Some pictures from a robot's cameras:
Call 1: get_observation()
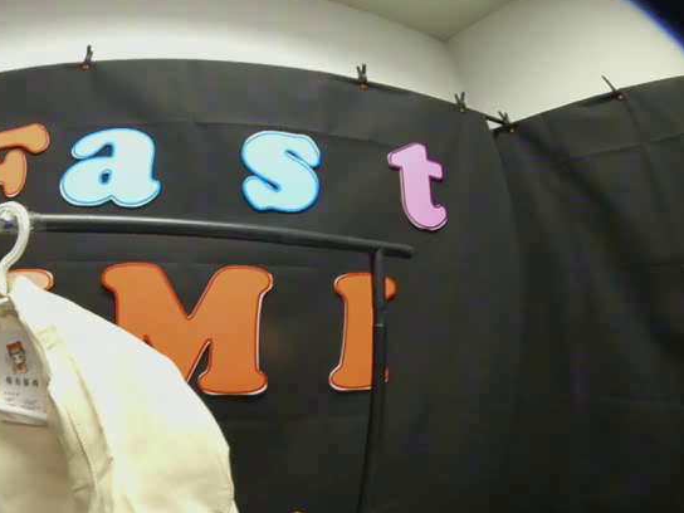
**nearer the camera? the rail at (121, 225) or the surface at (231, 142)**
rail at (121, 225)

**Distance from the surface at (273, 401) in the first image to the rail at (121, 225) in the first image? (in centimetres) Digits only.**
68.7

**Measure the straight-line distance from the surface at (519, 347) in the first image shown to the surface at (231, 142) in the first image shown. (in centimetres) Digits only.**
112.7

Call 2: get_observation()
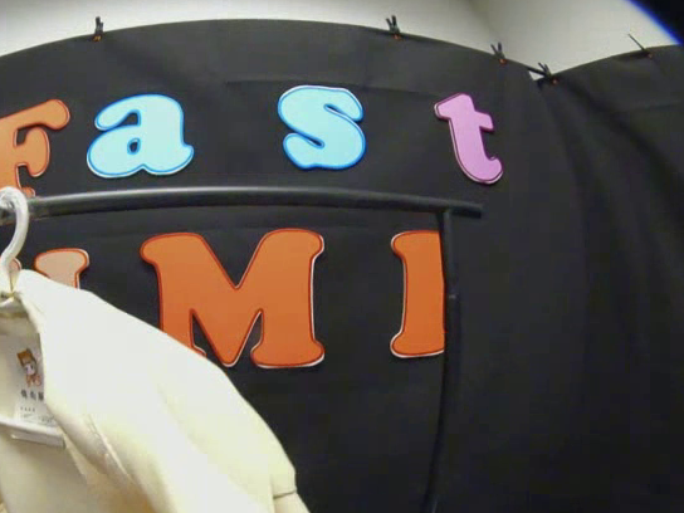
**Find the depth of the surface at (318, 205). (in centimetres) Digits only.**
36.0

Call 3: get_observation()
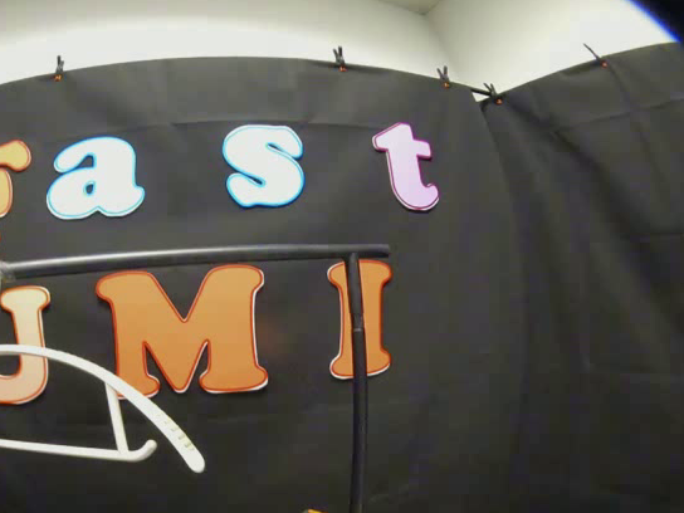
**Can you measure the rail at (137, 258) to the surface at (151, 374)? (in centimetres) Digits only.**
59.2

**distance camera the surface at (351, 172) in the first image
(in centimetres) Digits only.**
111.8

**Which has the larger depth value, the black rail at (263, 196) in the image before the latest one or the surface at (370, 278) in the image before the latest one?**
surface at (370, 278) in the image before the latest one

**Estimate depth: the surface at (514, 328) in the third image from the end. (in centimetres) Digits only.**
124.4

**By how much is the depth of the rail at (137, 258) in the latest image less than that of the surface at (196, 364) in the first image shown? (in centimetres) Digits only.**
45.9

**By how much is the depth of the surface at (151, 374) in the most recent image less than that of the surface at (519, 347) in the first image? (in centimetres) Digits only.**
43.8

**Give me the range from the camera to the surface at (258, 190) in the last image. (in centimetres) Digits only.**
98.9

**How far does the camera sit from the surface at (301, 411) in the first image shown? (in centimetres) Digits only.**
88.9

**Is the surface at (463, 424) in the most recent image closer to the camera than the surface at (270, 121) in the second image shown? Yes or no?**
No

